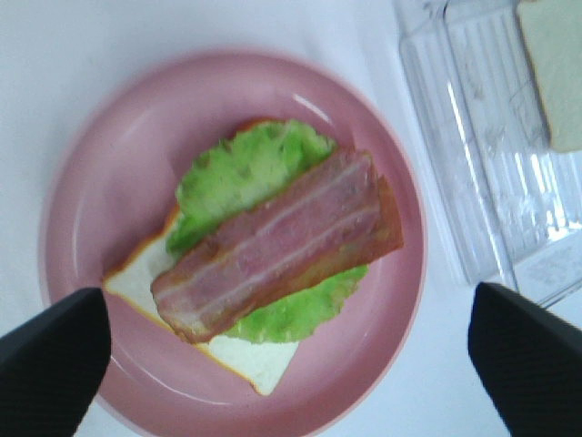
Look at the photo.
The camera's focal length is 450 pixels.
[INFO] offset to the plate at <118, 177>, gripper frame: Left: 9 cm / up: 0 cm / forward: 12 cm.
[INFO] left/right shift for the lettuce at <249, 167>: Left: 2 cm.
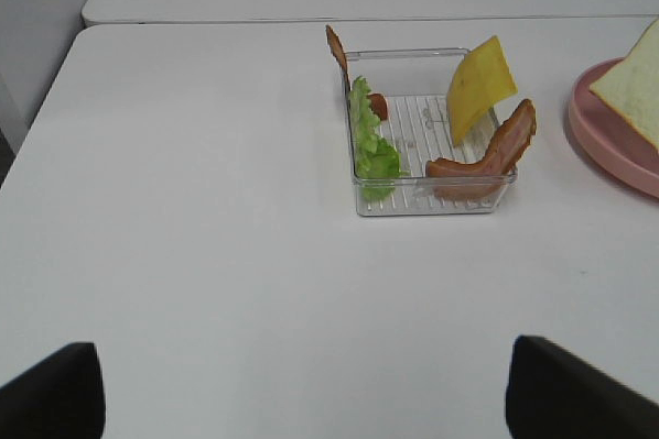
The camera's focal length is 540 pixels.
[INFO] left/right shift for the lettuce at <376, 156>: Right: 7 cm.
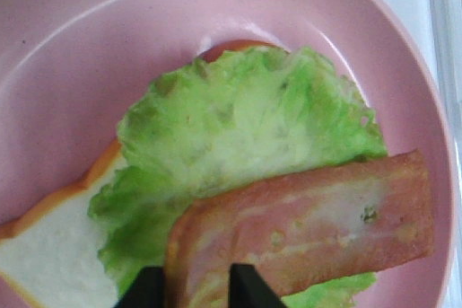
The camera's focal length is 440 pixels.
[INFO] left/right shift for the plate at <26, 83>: Left: 5 cm.
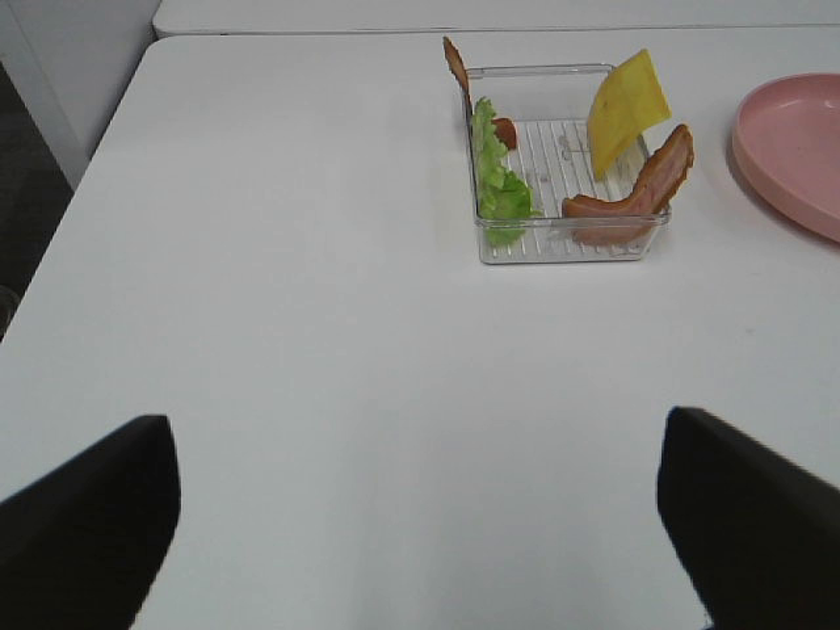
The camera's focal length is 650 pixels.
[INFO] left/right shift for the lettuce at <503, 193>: Right: 7 cm.
